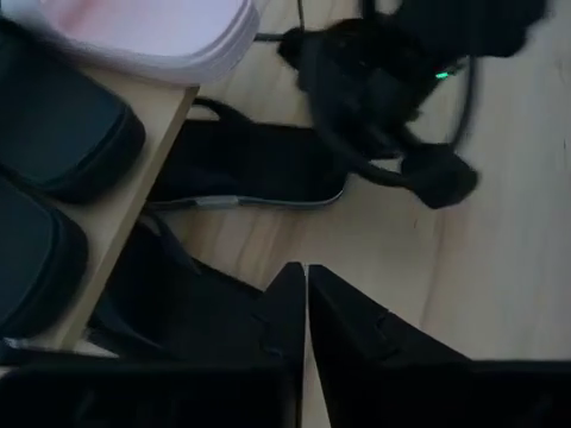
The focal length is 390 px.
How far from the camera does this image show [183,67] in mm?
249

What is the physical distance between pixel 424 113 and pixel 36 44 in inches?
13.55

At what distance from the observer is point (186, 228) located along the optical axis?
0.382 meters

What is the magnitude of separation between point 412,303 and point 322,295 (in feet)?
0.834

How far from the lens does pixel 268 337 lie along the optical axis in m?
0.064

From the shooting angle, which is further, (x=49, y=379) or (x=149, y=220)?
(x=149, y=220)

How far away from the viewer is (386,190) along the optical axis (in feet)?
1.183

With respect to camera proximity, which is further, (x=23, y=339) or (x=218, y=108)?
(x=218, y=108)

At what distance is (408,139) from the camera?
0.871 feet

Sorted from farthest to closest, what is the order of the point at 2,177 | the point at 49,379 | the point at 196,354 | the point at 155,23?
the point at 196,354, the point at 155,23, the point at 2,177, the point at 49,379

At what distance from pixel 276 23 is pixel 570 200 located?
369 mm

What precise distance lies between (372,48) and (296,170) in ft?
0.528

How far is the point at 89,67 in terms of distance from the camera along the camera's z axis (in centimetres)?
28.6

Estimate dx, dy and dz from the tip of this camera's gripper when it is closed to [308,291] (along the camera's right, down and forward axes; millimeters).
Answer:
(0, -1, -14)

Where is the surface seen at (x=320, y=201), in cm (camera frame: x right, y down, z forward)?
(3.2, -1.2, 36.3)

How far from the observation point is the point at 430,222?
0.341 metres

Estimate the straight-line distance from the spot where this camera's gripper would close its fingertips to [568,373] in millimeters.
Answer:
77

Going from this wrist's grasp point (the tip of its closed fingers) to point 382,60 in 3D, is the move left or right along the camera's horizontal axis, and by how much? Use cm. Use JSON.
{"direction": "right", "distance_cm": 5.3}

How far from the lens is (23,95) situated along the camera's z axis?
9.83 inches

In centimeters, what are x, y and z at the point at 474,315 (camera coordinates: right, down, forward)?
(14.7, 8.0, 30.4)

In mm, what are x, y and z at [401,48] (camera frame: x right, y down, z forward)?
(69, -100, 234)

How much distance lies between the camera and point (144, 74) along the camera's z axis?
26.9 centimetres

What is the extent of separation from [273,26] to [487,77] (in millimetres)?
253

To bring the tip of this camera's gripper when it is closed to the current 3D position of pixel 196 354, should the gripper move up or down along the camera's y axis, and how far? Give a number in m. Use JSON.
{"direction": "down", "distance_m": 0.102}

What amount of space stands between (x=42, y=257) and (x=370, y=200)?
266mm

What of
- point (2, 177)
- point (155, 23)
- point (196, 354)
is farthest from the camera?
point (196, 354)
